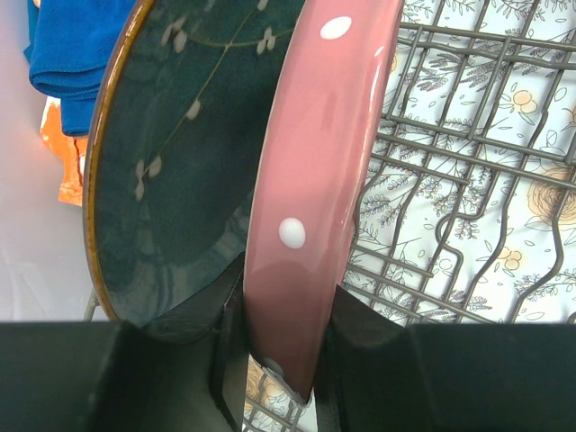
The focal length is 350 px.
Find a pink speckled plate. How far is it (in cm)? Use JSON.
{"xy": [327, 108], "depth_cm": 8.0}
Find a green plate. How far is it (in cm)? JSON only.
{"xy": [191, 103], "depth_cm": 13.0}
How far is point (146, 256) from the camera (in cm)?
13.0
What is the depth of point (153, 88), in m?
0.10
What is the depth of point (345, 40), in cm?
7.9
